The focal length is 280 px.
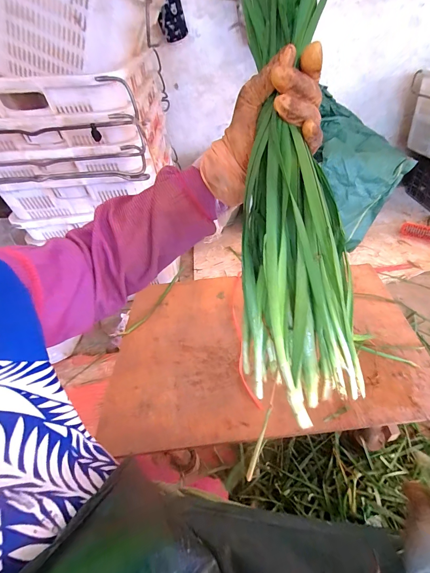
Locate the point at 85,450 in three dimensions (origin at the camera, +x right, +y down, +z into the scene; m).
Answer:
(-0.118, 0.159, 0.296)

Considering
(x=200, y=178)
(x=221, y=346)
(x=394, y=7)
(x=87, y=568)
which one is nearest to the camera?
(x=87, y=568)

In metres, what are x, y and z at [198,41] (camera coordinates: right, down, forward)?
(-0.044, -0.998, 1.131)

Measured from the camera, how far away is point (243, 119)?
0.856 ft

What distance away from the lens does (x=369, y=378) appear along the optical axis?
47.7 centimetres

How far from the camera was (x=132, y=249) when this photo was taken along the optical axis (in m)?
0.307

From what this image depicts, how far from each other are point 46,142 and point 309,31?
0.704m

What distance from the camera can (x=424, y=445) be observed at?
24.85 inches

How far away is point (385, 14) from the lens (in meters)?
1.058

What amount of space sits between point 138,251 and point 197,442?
1.102 feet

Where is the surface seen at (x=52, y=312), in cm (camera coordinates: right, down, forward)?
(-13.1, 2.2, 25.9)

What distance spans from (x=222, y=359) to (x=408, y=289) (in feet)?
2.859

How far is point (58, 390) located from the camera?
0.843 feet

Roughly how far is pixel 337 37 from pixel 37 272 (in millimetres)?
1521

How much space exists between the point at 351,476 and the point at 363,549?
1.232 ft

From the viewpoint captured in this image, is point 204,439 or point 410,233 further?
point 410,233

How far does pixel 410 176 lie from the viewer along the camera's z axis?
142.6 centimetres

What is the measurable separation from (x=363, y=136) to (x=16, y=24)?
3.986 ft

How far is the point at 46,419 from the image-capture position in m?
0.253

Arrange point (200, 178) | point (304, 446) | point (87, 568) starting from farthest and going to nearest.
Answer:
point (304, 446) → point (200, 178) → point (87, 568)

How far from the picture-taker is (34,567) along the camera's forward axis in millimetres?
180

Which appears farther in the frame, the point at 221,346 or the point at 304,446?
the point at 304,446
